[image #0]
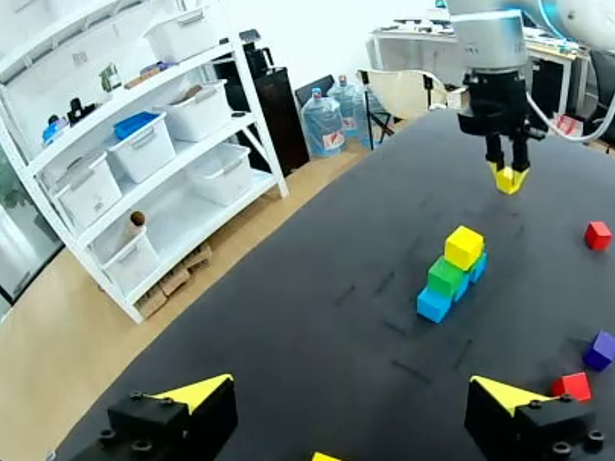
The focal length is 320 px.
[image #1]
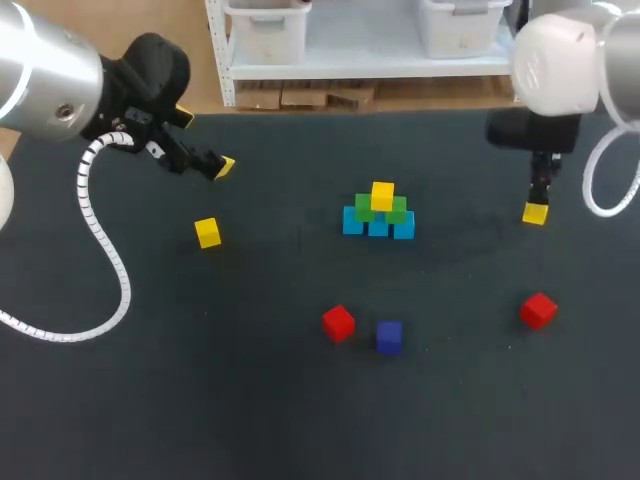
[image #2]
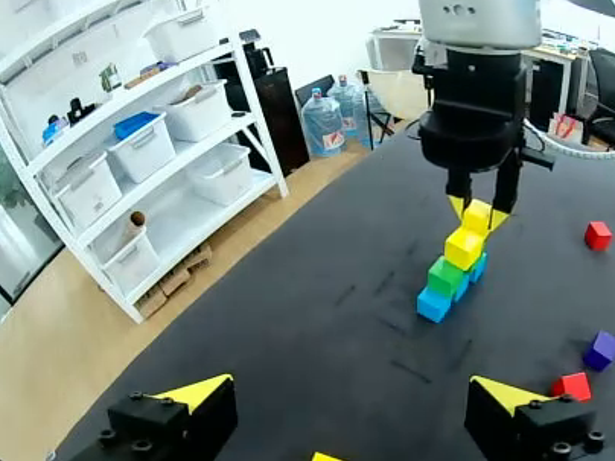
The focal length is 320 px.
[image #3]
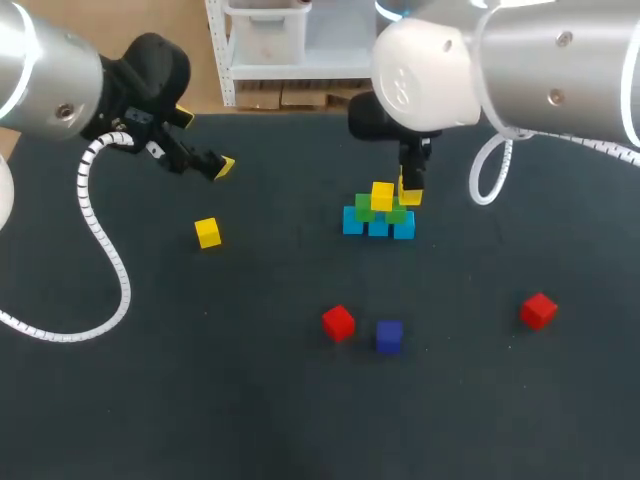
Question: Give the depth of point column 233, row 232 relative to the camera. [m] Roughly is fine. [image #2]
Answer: 1.8

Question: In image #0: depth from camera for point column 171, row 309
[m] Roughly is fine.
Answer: 1.5

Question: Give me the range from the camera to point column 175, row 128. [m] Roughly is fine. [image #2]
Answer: 1.5

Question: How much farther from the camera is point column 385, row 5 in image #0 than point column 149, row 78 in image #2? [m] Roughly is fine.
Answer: 1.2

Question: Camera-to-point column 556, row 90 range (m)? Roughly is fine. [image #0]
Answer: 1.6

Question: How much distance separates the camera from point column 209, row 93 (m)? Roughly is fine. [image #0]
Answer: 1.4

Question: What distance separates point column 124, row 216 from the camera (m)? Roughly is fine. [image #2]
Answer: 1.5

